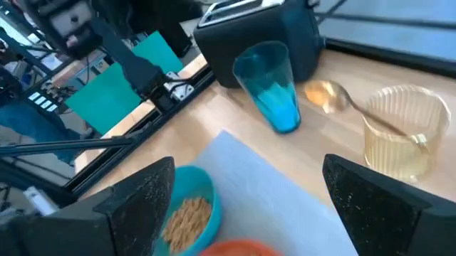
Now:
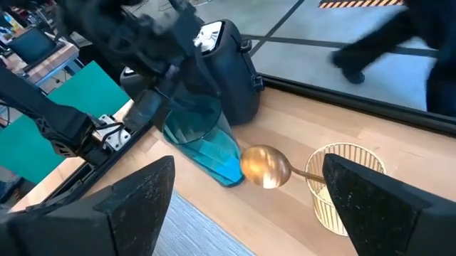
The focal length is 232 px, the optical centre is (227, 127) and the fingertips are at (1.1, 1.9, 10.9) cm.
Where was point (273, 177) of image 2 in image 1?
[333, 104]
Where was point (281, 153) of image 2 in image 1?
[343, 88]
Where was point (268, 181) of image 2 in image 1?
[329, 107]
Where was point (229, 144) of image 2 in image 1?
[290, 88]
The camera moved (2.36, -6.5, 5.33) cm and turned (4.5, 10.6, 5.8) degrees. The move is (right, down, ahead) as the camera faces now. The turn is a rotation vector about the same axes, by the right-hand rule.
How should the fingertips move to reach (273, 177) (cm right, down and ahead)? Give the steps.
In image 1: (333, 104)
Lens distortion: small
Without the rotation = (333, 104) rotated by (-4.5, -10.6, -5.8) degrees = (283, 115)
Parallax in y = 115 - 177 = -62 px
Pixels from centre = 115 - 127 = -12 px
Depth = (focal length * move down - pixels from centre * move ahead) / parallax = (232 * (-6.5) - (-12) * 5.33) / (-62) = (-1508 - (-63.96)) / (-62) = -1444.04 / (-62) = 23.3 cm
Right of the camera = (x - centre x) * depth / focal length = (273 - 227) * 23.3 / 232 = 4.6 cm
Down from the camera = (y - centre y) * depth / focal length = (177 - 127) * 23.3 / 232 = 5.0 cm
Offset = (right, down, depth) - fingertips = (4.6, 5.0, 23.3) - (1.1, 1.9, 10.9) = (3.5, 3.1, 12.4) cm
Between the fingers? no
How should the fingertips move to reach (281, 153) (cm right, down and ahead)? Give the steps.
In image 1: (343, 88)
Lens distortion: small
Without the rotation = (343, 88) rotated by (-4.5, -10.6, -5.8) degrees = (289, 100)
Parallax in y = 100 - 153 = -53 px
Pixels from centre = 100 - 127 = -27 px
Depth = (focal length * move down - pixels from centre * move ahead) / parallax = (232 * (-6.5) - (-27) * 5.33) / (-53) = (-1508 - (-143.91)) / (-53) = -1364.09 / (-53) = 25.7 cm
Right of the camera = (x - centre x) * depth / focal length = (281 - 227) * 25.7 / 232 = 6.0 cm
Down from the camera = (y - centre y) * depth / focal length = (153 - 127) * 25.7 / 232 = 2.9 cm
Offset = (right, down, depth) - fingertips = (6.0, 2.9, 25.7) - (1.1, 1.9, 10.9) = (4.9, 1.0, 14.8) cm
Between the fingers? no
